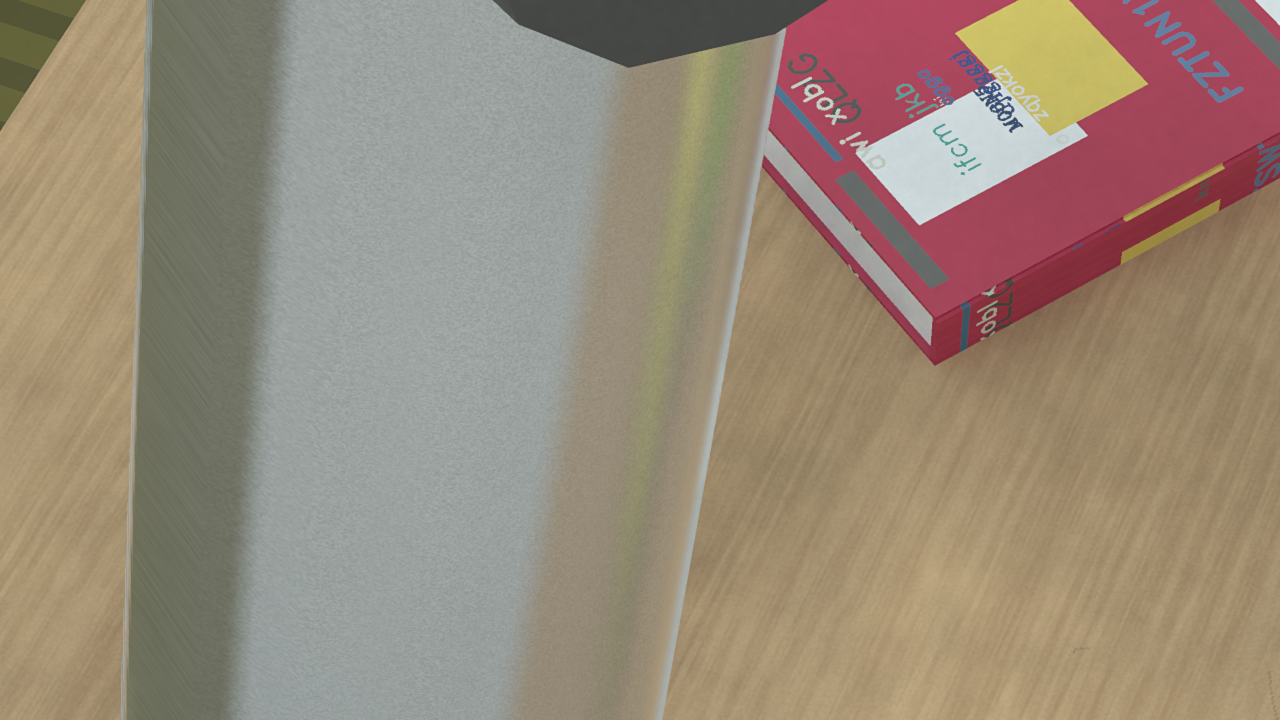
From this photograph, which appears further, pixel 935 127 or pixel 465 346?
pixel 935 127

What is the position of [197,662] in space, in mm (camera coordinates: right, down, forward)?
(-52, 36, 552)

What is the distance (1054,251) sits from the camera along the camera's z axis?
1.041 metres

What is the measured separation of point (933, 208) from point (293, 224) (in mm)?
570

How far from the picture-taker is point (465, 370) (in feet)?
1.636

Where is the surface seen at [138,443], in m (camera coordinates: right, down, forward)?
(-0.058, 0.010, 0.543)

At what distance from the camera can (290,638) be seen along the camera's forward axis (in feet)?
1.763

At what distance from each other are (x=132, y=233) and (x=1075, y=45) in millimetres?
221

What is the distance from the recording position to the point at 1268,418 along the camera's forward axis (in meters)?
1.034

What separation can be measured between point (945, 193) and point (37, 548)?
21.8cm

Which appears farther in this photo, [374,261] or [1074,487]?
[1074,487]

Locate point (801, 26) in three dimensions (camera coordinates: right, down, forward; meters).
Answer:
(0.037, -0.077, 1.082)

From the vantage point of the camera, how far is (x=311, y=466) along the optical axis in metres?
0.514

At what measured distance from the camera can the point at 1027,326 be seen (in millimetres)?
1050

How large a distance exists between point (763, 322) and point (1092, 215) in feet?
0.255

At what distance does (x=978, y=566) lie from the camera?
3.317ft

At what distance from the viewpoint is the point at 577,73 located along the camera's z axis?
468 millimetres

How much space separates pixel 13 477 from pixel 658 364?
533mm

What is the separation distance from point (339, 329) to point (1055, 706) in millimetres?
514

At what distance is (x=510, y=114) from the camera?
470 millimetres

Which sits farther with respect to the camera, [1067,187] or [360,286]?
[1067,187]
